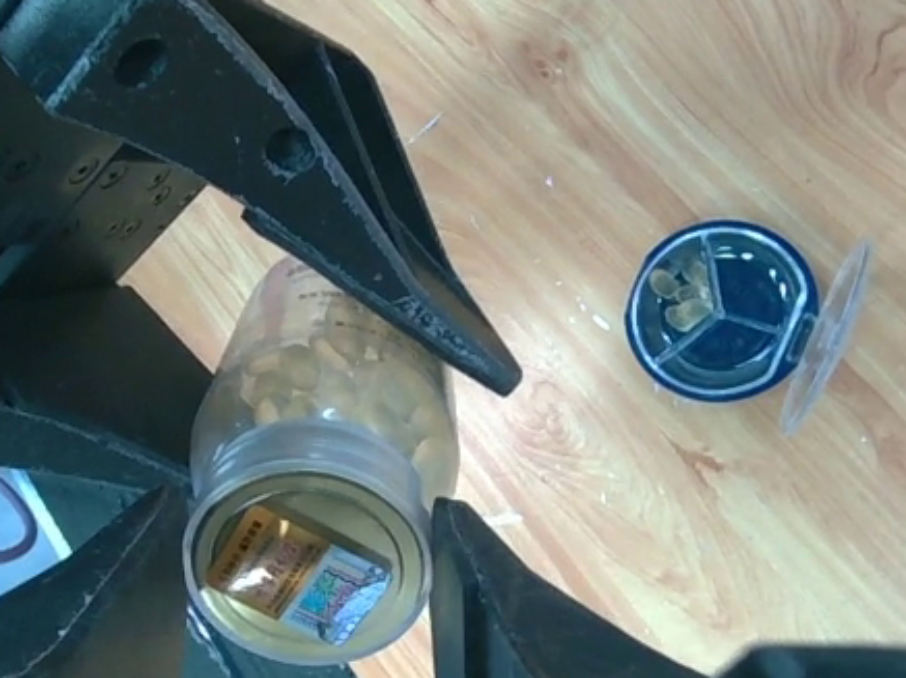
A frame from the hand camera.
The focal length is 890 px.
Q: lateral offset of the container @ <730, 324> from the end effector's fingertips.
The arm's lateral step to align the jaws with the container @ <730, 324> is 16.3 centimeters right.
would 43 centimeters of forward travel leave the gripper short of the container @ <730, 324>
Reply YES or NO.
NO.
